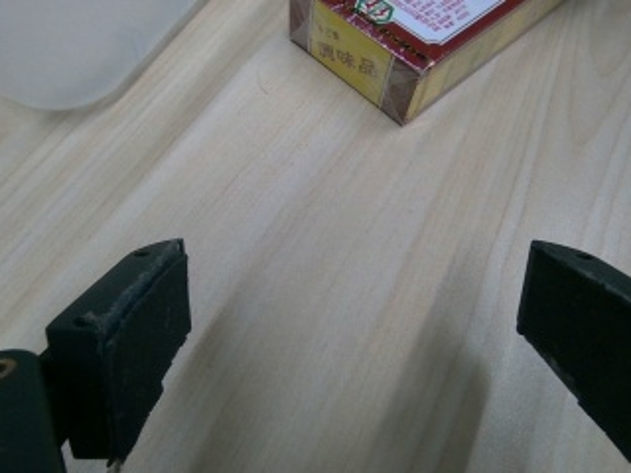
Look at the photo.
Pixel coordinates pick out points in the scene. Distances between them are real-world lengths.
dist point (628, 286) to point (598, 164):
9.5 centimetres
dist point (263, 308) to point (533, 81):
13.3 centimetres
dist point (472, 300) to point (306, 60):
10.5 centimetres
